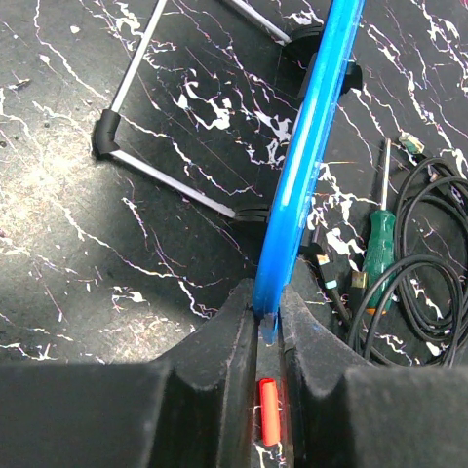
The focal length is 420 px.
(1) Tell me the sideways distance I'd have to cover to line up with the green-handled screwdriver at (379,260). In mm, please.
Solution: Best guess: 90 mm right.
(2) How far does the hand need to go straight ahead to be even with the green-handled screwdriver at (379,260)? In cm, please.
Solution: Around 12.6 cm to go.
